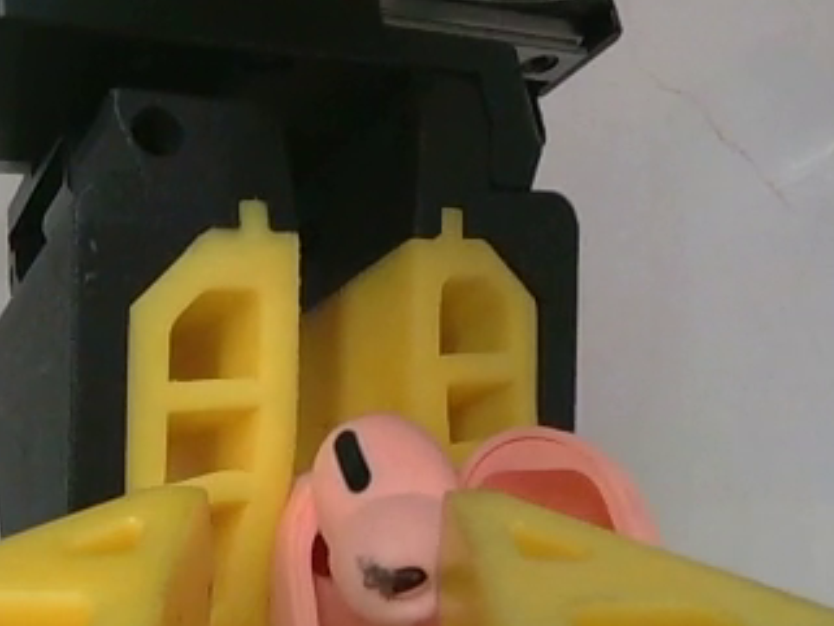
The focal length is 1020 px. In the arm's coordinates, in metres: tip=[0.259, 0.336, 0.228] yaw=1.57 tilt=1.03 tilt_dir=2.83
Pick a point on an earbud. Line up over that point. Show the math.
Earbud: pixel (370, 549)
Spot straight below the gripper: (266, 553)
Error right in the image: about 0.005 m
Error up in the image: about -0.001 m
Image right, in the arm's axes = (cos(yaw), sin(yaw)) = (cos(1.57), sin(1.57)) = (0.001, 1.000)
Image up, in the arm's axes = (-sin(yaw), cos(yaw)) = (-1.000, 0.001)
Move = error right * image right + error up * image up = 0.005 * (0.001, 1.000) + (-0.001) * (-1.000, 0.001) = (0.001, 0.005) m
Target = tip + move = (0.259, 0.336) + (0.001, 0.005) = (0.260, 0.341) m
Length of the move = sqrt(0.001^2 + 0.005^2) = 0.005 m
Lined up before the move (within 0.02 m)? 0.005 < 0.02, so yes
